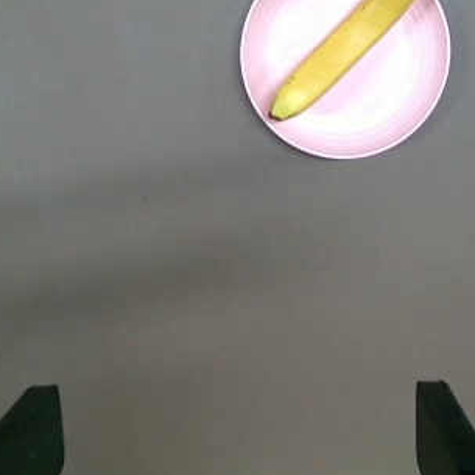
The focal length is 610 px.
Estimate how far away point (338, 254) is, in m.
0.625
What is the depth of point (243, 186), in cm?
61.3
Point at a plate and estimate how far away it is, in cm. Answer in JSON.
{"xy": [402, 103], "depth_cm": 58.5}
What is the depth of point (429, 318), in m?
0.637
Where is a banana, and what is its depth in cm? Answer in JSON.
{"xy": [352, 39], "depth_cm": 53.6}
